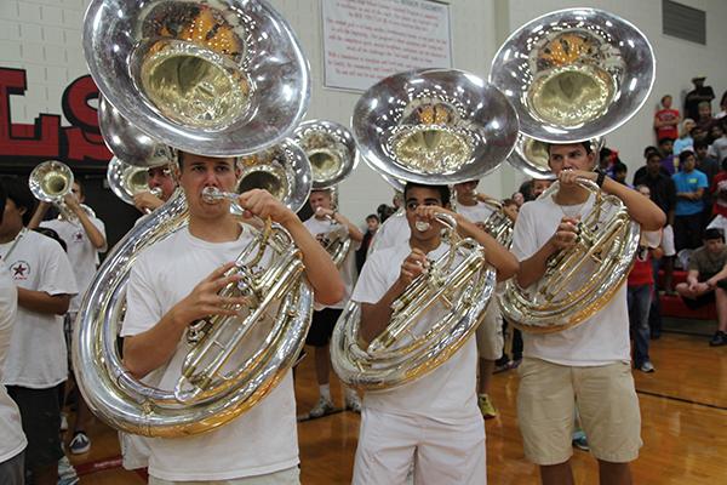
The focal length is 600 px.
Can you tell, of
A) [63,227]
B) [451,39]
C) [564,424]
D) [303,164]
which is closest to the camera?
[564,424]

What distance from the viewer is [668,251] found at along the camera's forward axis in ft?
19.6

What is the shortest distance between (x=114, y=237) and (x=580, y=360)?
4.32m

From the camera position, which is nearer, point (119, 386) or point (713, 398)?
point (119, 386)

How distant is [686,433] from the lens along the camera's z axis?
3.35m

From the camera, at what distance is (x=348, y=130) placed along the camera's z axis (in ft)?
13.3

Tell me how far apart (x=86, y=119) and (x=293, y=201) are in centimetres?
315

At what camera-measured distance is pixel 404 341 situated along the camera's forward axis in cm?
188

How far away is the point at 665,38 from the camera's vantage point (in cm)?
1001

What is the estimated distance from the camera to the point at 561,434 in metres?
2.08

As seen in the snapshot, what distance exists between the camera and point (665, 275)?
6719mm

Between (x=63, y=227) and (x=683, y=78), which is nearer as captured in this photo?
(x=63, y=227)

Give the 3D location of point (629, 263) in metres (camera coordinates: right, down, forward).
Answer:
(0.94, 0.07, 2.13)

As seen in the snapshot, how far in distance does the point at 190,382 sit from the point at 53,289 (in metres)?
1.31

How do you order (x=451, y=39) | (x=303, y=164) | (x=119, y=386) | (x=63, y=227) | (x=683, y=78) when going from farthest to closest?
1. (x=683, y=78)
2. (x=451, y=39)
3. (x=63, y=227)
4. (x=303, y=164)
5. (x=119, y=386)

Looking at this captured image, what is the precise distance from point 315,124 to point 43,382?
2.15 m

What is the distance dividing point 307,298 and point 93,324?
51 cm

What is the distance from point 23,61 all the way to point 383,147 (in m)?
3.88

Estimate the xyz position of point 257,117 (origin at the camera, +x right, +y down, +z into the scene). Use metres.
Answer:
(-0.28, -0.33, 1.57)

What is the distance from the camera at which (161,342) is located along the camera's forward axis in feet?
4.33

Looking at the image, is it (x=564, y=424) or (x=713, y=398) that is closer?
(x=564, y=424)

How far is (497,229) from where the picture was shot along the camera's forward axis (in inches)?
126

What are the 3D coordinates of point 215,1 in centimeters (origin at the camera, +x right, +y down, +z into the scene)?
(-41, -66, 166)
